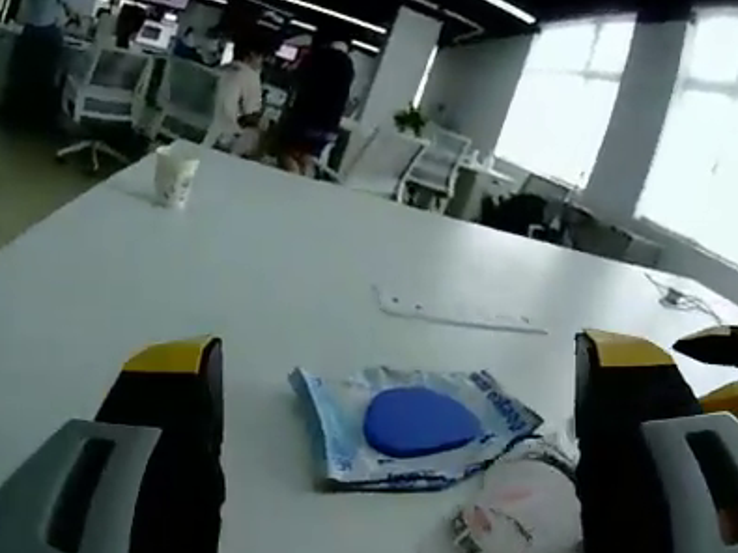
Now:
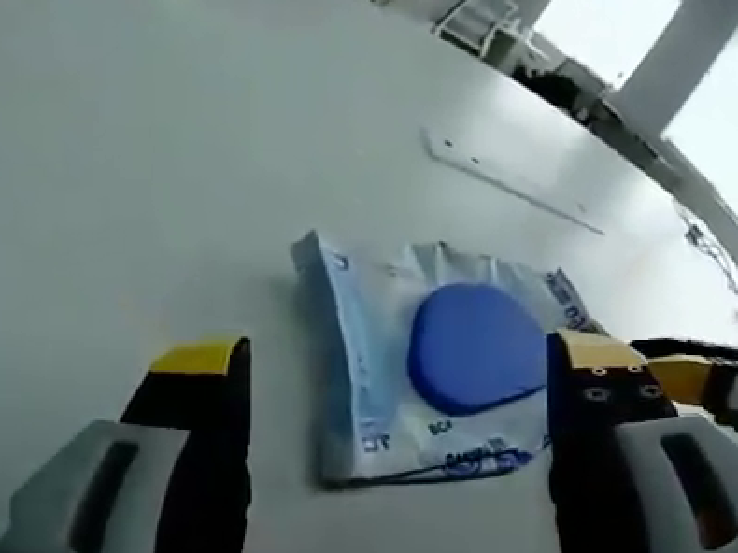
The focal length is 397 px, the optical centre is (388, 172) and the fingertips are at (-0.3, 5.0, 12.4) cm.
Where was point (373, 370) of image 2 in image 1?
[340, 432]
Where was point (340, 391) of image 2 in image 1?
[320, 441]
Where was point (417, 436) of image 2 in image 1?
[370, 465]
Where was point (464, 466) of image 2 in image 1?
[401, 482]
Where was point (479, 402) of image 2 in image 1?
[414, 449]
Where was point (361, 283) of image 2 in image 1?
[330, 392]
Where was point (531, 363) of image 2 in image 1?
[454, 427]
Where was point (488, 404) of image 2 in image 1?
[422, 451]
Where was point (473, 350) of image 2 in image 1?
[410, 422]
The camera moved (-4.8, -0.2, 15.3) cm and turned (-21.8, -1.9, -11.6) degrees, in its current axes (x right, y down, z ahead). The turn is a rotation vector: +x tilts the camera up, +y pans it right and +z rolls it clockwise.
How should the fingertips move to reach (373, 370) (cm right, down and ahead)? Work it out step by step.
Match in image 1: (340, 432)
Lens distortion: too large to triangulate
Depth ~ 14.7 cm
Right of the camera ~ -0.6 cm
Down from the camera ~ 8.1 cm
Offset = (right, down, depth) - fingertips = (-0.6, 8.1, 14.7) - (-0.3, 5.0, 12.4) = (-0.3, 3.1, 2.3) cm
Between the fingers? no
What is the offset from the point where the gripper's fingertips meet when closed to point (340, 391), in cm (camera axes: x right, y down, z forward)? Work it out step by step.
Match in image 1: (320, 441)
Lens distortion: too large to triangulate
Depth ~ 13.0 cm
Right of the camera ~ -1.7 cm
Down from the camera ~ 8.1 cm
Offset = (right, down, depth) - fingertips = (-1.7, 8.1, 13.0) - (-0.3, 5.0, 12.4) = (-1.4, 3.1, 0.6) cm
Between the fingers? no
